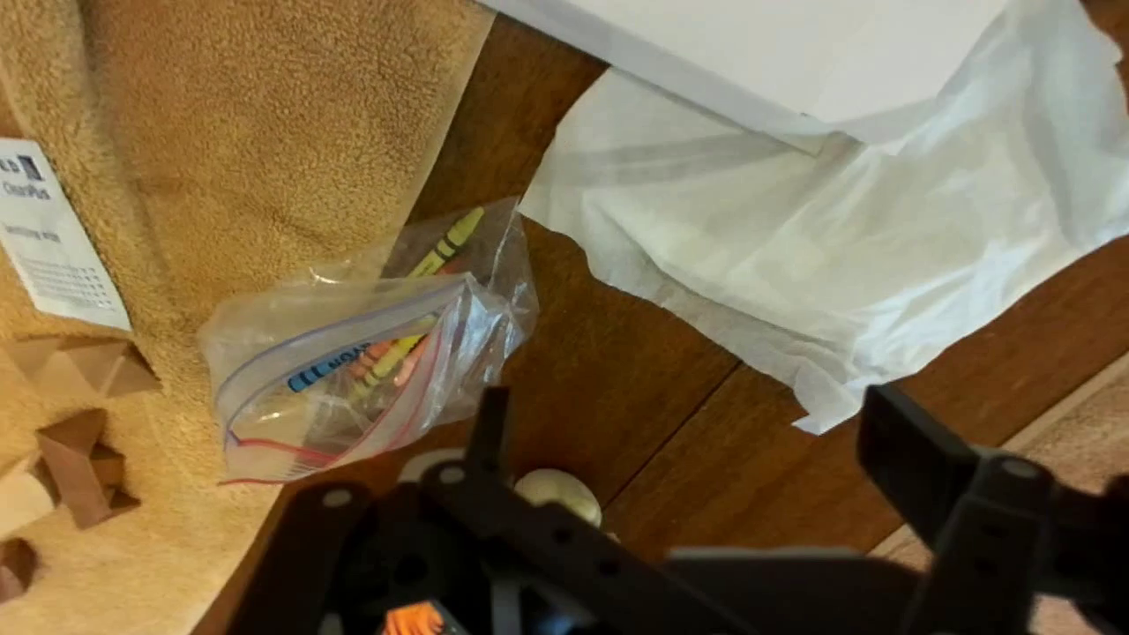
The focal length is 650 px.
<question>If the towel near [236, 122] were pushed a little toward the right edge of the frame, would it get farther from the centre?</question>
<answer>No.</answer>
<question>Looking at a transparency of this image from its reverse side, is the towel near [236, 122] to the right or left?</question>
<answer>Right.</answer>
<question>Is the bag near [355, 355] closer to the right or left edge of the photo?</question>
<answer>Left.</answer>
